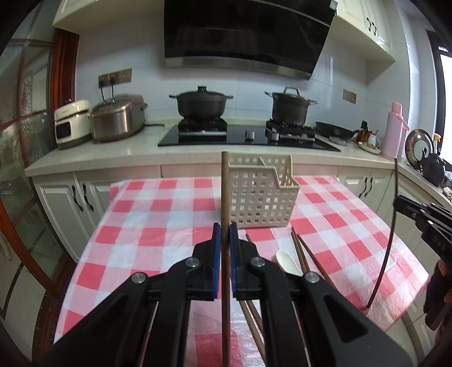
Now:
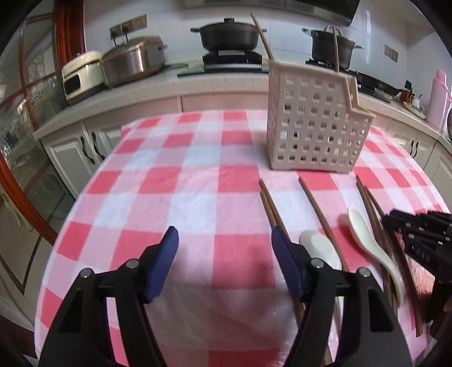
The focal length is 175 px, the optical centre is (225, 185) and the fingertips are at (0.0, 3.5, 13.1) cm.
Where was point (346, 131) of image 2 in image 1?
[278, 200]
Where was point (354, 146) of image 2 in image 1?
[287, 209]
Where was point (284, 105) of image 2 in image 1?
[233, 191]
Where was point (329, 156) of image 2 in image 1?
[268, 217]
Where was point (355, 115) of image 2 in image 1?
[283, 189]
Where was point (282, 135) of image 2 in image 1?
[232, 208]
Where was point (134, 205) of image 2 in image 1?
[137, 254]
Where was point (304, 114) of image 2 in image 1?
[246, 195]
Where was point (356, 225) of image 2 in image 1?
[282, 261]
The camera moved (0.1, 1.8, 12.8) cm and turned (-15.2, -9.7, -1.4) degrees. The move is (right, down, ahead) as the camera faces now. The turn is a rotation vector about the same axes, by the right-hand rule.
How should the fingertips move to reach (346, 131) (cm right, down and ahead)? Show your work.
In image 1: (278, 200)
Lens distortion: too large to triangulate
Depth by eye ≈ 18.2 cm
Right of the camera ≈ 15.9 cm
Down from the camera ≈ -7.2 cm
From the fingertips = (right, down, depth) - fingertips = (15.9, -7.2, 18.2) - (0.0, 3.5, 13.1) = (15.9, -10.7, 5.1) cm
Between the fingers? no
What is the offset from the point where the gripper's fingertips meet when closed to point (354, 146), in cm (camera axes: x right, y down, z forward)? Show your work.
In image 1: (287, 209)
Lens distortion: too large to triangulate
Depth by eye ≈ 19.5 cm
Right of the camera ≈ 18.5 cm
Down from the camera ≈ -5.6 cm
From the fingertips = (right, down, depth) - fingertips = (18.5, -5.6, 19.5) - (0.0, 3.5, 13.1) = (18.5, -9.1, 6.4) cm
Between the fingers? no
